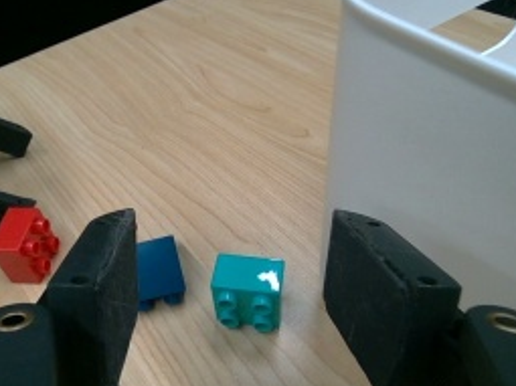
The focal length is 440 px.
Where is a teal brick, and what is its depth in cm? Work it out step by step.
Location: (249, 292)
Endpoints: (212, 289), (281, 296)
Span in pixels = sqrt((281 - 212)^2 + (296 - 289)^2) = 69 px
Actual span ≈ 3.0 cm
Depth = focal length * actual span / span in pixels = 440 * 3.0 / 69 = 19.1 cm
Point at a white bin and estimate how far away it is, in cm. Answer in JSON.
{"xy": [478, 178], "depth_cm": 9.6}
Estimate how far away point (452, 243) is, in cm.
11.4
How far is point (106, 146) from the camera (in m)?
0.333
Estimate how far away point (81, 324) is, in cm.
7.3
